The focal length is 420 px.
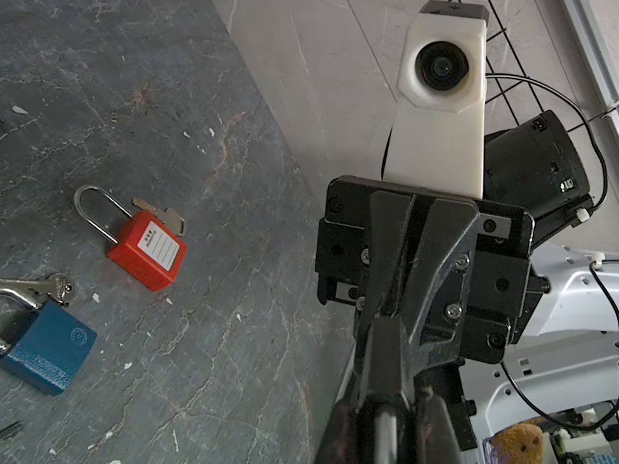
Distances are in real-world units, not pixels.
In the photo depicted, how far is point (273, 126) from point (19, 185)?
1.306ft

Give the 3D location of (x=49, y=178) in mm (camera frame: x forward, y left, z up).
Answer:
(325, 172, 37)

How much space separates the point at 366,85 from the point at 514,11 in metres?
0.252

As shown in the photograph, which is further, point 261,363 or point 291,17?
point 291,17

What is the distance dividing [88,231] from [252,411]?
192 mm

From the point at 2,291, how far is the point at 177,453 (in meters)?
0.148

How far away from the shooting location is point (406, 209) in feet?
0.559

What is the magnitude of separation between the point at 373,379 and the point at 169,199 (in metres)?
0.353

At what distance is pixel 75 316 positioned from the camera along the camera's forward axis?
0.304 m

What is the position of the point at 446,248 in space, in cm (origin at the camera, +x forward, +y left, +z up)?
(15.3, -5.2, -0.6)

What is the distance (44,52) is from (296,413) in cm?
36.6

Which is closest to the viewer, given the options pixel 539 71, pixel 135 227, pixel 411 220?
pixel 411 220

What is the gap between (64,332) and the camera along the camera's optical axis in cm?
27.9

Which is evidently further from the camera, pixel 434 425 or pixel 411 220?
pixel 411 220

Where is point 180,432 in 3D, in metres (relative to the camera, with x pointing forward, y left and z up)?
(0.334, 0.085, -0.130)

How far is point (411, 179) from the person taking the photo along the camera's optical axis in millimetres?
186

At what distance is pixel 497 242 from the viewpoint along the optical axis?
0.190 m

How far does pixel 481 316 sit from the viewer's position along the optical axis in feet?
0.619

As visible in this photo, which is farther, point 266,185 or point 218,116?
point 266,185

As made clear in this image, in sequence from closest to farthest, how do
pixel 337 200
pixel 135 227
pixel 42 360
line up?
1. pixel 337 200
2. pixel 42 360
3. pixel 135 227

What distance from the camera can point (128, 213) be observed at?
362 millimetres

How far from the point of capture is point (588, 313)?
303 mm

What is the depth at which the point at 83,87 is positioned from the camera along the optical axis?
1.242 feet
